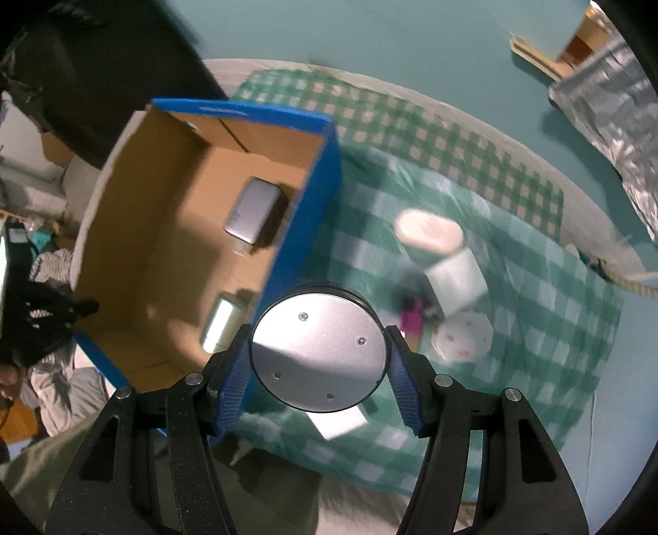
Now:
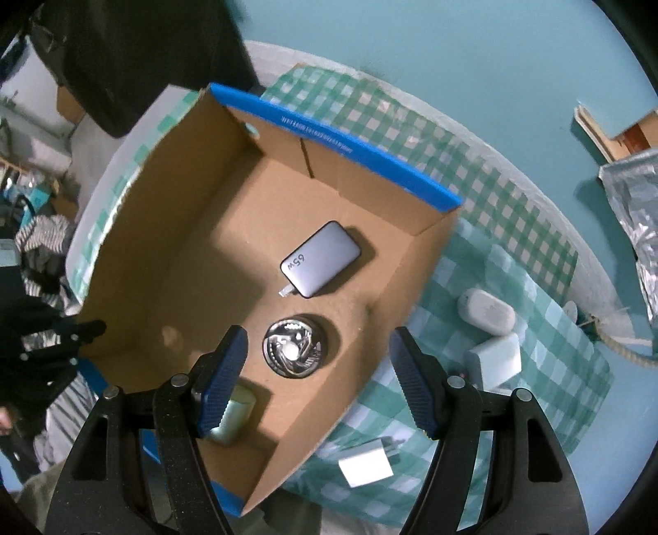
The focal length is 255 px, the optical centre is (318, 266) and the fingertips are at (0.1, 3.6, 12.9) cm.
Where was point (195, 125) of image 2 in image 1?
[148, 133]
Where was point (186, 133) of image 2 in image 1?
[142, 141]
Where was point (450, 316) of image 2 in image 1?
[392, 244]
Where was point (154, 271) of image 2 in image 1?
[135, 257]
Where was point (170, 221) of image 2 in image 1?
[142, 213]
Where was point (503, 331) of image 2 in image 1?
[450, 247]
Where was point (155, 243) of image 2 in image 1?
[132, 233]
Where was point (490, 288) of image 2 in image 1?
[428, 209]
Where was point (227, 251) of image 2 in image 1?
[190, 229]
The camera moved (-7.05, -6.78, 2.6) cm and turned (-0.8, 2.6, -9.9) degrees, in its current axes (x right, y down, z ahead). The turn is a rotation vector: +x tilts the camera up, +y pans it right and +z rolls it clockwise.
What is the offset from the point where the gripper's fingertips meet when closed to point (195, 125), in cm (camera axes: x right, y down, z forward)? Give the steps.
Same point in image 1: (148, 133)
Lens distortion: too large to triangulate
Depth by eye: about 18.1 cm
Right of the camera: about -11.0 cm
Down from the camera: about -12.5 cm
From the fingertips = (right, down, depth) - fingertips = (-11.0, -12.5, 18.1) - (0.1, 3.6, 12.9) = (-11.1, -16.1, 5.2) cm
Between the fingers? no
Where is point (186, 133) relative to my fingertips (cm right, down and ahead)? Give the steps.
Same point in image 1: (142, 141)
Lens distortion: too large to triangulate
Depth by eye: about 17.9 cm
Right of the camera: about -11.6 cm
Down from the camera: about -11.7 cm
From the fingertips = (right, down, depth) - fingertips = (-11.6, -11.7, 17.9) - (0.1, 3.6, 12.9) = (-11.7, -15.3, 5.0) cm
Between the fingers? no
